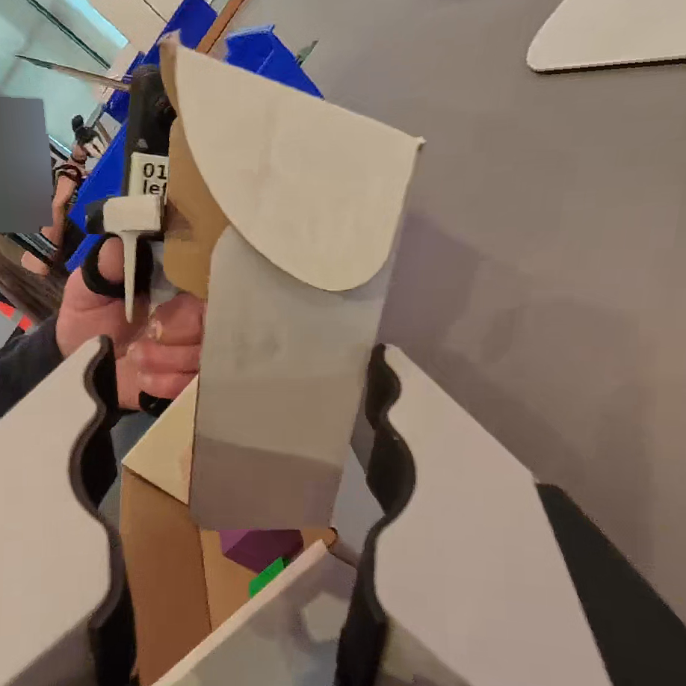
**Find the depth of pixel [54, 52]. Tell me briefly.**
The depth of pixel [54, 52] is 467.8 cm.

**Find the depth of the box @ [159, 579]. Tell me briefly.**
The depth of the box @ [159, 579] is 26.1 cm.

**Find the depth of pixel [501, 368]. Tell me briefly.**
The depth of pixel [501, 368] is 23.9 cm.

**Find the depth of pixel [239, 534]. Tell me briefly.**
The depth of pixel [239, 534] is 24.4 cm.

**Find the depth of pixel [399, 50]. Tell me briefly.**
The depth of pixel [399, 50] is 53.3 cm.

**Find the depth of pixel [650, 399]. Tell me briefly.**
The depth of pixel [650, 399] is 19.1 cm.

